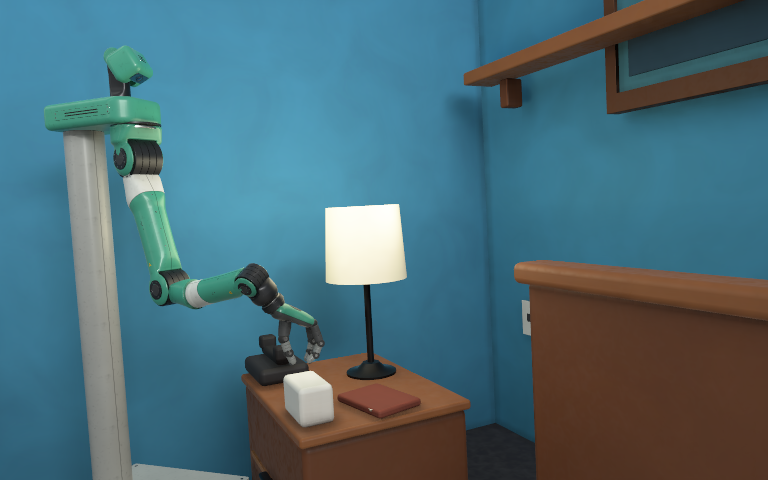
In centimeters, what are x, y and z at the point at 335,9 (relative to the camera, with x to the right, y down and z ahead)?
(-22.7, -107.7, 269.2)

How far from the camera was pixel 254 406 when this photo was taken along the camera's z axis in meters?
2.018

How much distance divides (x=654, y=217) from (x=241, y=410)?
1.891 metres

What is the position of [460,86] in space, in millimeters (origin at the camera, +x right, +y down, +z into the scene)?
(399, -801, 3007)

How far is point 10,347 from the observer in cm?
216.8

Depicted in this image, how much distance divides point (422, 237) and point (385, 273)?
3.382 feet

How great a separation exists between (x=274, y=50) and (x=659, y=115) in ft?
5.298

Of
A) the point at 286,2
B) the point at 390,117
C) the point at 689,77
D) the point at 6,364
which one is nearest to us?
the point at 689,77

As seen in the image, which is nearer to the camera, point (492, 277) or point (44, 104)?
point (44, 104)

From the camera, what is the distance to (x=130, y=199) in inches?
68.81

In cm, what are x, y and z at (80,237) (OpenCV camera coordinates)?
(-96.2, -0.8, 182.7)

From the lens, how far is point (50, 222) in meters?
2.212

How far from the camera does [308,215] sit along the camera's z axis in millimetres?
2665

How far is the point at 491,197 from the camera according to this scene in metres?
3.055

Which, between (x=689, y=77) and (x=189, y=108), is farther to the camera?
(x=189, y=108)

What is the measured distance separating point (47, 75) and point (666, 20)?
222.5 centimetres

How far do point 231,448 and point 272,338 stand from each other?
70.7 centimetres

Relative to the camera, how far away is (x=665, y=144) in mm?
2098

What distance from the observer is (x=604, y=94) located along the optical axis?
233.1 cm

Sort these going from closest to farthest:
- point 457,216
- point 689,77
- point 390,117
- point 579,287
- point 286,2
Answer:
point 579,287, point 689,77, point 286,2, point 390,117, point 457,216

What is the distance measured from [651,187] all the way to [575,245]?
462mm

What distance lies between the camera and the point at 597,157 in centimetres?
238.7

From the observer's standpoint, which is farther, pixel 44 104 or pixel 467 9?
pixel 467 9
